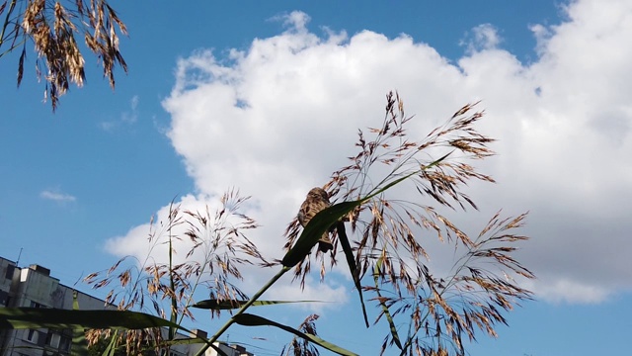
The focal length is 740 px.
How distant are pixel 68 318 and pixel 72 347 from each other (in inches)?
21.1

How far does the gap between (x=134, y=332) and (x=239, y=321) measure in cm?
132

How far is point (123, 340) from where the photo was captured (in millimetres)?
3320

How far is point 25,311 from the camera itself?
118cm

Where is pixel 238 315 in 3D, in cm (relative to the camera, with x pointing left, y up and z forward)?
(16, -28, 149)

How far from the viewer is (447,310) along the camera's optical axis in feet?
7.13

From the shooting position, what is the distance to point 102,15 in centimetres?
343

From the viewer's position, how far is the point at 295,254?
1409 millimetres

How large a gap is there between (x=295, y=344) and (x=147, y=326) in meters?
1.78

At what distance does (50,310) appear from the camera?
3.82 feet

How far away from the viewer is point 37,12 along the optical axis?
3.15 m

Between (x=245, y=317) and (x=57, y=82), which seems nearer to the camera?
(x=245, y=317)

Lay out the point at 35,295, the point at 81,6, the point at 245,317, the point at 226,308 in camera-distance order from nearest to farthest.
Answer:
the point at 245,317 → the point at 226,308 → the point at 81,6 → the point at 35,295

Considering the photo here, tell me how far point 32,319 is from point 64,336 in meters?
47.6

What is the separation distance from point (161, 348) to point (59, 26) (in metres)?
1.82

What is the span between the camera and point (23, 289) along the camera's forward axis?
4372 cm

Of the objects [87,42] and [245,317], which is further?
[87,42]

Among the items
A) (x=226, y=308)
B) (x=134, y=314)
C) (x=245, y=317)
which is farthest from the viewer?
(x=226, y=308)

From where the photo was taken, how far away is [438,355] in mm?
2695

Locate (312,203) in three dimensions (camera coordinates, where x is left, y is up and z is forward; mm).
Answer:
(7, -54, 1573)

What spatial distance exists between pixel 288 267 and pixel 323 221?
18cm

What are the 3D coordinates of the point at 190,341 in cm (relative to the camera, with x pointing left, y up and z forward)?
(26, -34, 153)
